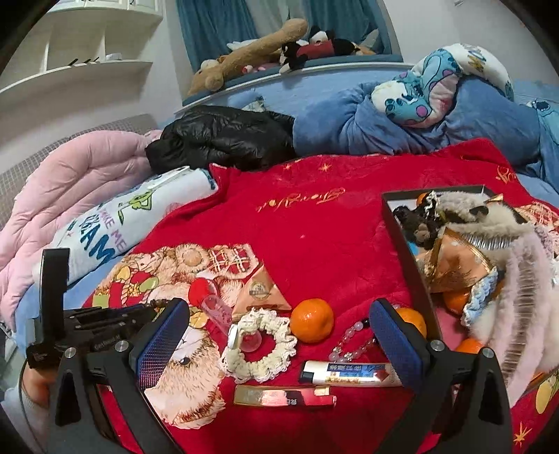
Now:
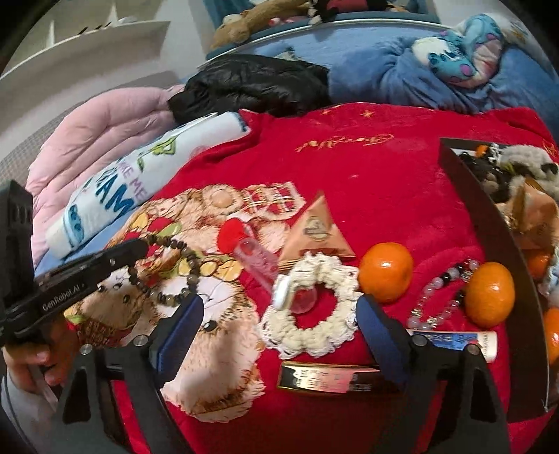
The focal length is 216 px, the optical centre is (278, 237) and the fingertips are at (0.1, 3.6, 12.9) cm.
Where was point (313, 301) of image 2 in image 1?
[258, 342]
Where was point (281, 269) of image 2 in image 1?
[233, 320]
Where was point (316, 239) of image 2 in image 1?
[258, 298]
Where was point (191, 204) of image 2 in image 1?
[166, 261]
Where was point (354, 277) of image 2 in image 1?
[286, 325]
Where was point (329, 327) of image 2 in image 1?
[268, 361]
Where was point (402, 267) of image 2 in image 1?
[320, 318]
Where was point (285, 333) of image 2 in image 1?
[237, 365]
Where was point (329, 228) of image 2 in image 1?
[270, 289]
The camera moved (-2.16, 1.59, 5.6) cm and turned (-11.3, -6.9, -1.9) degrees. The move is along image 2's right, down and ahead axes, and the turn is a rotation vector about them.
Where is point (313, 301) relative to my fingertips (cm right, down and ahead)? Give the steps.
Same point in image 1: (258, 342)
Lens distortion: too large to triangulate
Depth by eye ≈ 14.1 cm
Right of the camera = (x - centre x) * depth / focal length = (313 - 278) * 14.1 / 216 = 2.3 cm
Down from the camera = (y - centre y) * depth / focal length = (301 - 237) * 14.1 / 216 = 4.2 cm
From the fingertips = (right, down, depth) - fingertips = (2.3, 4.2, 14.1) - (0.1, 3.6, 12.9) = (2.2, 0.6, 1.2) cm
If I closed now, would that point be between the fingertips? maybe
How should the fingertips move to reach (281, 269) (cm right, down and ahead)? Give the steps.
Same point in image 1: (233, 320)
Lens distortion: too large to triangulate
Depth by eye ≈ 14.4 cm
Right of the camera = (x - centre x) * depth / focal length = (281 - 278) * 14.4 / 216 = 0.2 cm
Down from the camera = (y - centre y) * depth / focal length = (269 - 237) * 14.4 / 216 = 2.1 cm
From the fingertips = (right, down, depth) - fingertips = (0.2, 2.1, 14.4) - (0.1, 3.6, 12.9) = (0.1, -1.5, 1.5) cm
If I closed now, would that point be between the fingertips? no
